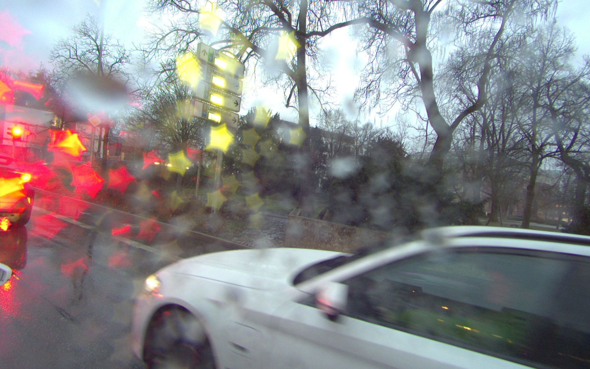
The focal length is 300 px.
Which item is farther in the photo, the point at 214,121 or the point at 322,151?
the point at 322,151

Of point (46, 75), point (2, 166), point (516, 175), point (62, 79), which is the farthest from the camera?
point (516, 175)

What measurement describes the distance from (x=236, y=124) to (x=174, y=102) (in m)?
2.12

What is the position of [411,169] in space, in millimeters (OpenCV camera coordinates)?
(2869, -561, 7530)

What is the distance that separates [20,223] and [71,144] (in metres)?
8.76

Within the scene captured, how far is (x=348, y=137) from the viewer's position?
4435 cm

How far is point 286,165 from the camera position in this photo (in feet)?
115

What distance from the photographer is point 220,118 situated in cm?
993

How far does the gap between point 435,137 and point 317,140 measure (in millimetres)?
33124

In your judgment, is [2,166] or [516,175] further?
[516,175]

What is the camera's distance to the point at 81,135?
44.9 feet

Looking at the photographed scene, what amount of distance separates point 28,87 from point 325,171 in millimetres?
30884

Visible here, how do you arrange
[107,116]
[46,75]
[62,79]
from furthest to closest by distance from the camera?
1. [107,116]
2. [62,79]
3. [46,75]

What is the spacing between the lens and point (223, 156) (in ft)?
102

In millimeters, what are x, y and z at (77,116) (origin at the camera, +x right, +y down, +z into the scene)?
(-9733, -3266, 13519)

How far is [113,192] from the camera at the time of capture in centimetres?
1307

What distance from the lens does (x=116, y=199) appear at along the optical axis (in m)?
11.7

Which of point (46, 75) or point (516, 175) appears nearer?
point (46, 75)

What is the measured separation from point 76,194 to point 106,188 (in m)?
1.29

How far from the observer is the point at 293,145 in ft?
138

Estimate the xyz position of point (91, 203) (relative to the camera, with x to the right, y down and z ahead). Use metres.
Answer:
(-8.12, 0.39, 12.02)

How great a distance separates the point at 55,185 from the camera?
13.9 m

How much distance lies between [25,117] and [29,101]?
170ft
